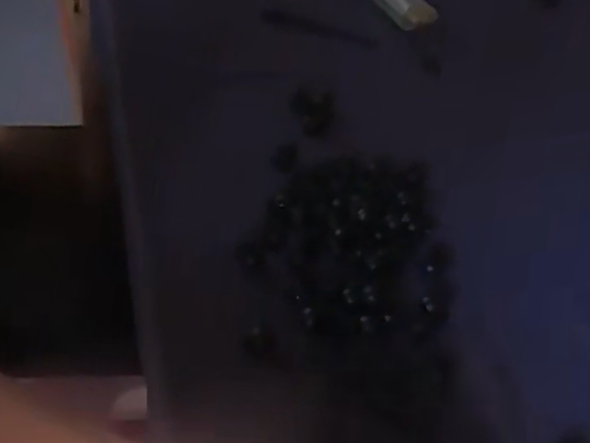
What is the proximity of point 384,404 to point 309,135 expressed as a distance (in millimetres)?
222

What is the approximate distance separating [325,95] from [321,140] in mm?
43

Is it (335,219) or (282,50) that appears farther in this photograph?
(282,50)

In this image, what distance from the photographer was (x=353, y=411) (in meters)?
0.38

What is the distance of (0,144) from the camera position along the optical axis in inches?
33.05

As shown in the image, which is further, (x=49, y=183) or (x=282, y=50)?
(x=49, y=183)

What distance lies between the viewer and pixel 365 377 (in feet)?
1.28

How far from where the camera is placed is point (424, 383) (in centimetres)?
38.8

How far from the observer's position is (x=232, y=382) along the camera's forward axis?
0.39 m

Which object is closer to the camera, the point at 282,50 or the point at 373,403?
the point at 373,403

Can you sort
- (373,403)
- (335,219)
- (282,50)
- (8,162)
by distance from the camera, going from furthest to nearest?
(8,162), (282,50), (335,219), (373,403)

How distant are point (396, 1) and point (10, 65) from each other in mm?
1228

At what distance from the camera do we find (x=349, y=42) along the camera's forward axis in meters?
0.62

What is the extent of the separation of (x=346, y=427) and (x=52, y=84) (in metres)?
1.43

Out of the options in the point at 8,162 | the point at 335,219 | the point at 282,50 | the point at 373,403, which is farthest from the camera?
the point at 8,162

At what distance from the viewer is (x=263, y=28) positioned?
65.7cm

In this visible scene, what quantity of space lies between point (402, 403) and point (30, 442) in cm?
20.8

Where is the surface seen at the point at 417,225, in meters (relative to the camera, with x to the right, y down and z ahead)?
(0.079, 0.004, 0.467)

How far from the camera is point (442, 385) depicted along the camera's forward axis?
0.39 meters

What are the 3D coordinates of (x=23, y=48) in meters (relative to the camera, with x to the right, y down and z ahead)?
(-0.631, -0.403, 1.579)

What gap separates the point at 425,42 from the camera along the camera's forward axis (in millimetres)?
626

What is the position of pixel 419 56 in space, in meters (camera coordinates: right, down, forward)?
(0.103, -0.138, 0.619)

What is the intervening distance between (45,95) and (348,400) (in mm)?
1428
